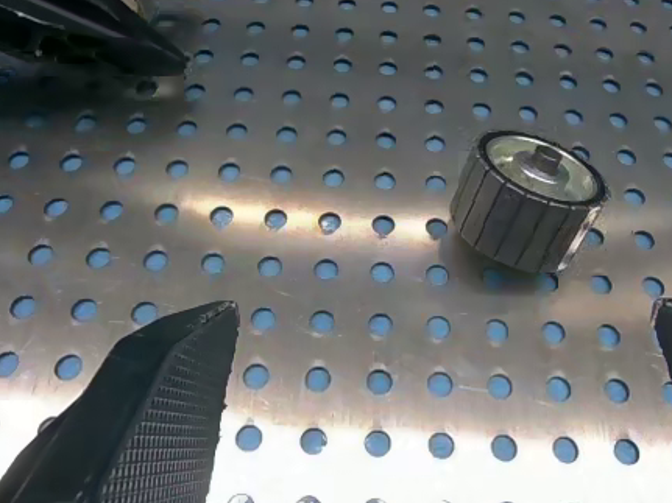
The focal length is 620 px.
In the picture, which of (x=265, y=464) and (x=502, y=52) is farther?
(x=502, y=52)

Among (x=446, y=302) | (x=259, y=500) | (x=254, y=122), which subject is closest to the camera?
(x=259, y=500)

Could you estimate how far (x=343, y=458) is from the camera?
5.99 inches

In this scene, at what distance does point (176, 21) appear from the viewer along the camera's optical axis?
8.90 inches

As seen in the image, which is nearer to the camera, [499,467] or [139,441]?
[139,441]

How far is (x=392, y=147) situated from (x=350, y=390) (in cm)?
8.4

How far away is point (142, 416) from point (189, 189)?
129 millimetres

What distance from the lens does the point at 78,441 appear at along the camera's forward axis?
6.5 centimetres

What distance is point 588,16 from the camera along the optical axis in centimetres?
24.5

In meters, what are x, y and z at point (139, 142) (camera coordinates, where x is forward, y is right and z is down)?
(0.198, -0.062, -0.035)

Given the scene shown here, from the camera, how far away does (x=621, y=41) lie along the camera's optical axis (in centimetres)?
23.8

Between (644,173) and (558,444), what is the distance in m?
0.103

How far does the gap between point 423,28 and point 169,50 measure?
0.095 metres

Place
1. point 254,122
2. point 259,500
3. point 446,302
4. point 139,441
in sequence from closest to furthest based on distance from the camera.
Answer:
point 139,441 → point 259,500 → point 446,302 → point 254,122

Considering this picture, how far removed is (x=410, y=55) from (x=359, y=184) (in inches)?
2.50

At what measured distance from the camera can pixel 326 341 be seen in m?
0.168

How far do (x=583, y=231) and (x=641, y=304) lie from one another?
0.035 meters

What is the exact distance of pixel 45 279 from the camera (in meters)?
0.173

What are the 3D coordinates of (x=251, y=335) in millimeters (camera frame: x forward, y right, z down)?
(168, -23, 23)

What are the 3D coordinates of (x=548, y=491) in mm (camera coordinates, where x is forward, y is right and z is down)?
(151, 53, 60)

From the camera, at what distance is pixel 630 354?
17.1cm

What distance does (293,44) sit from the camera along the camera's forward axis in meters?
0.224

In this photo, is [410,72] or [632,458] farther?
[410,72]
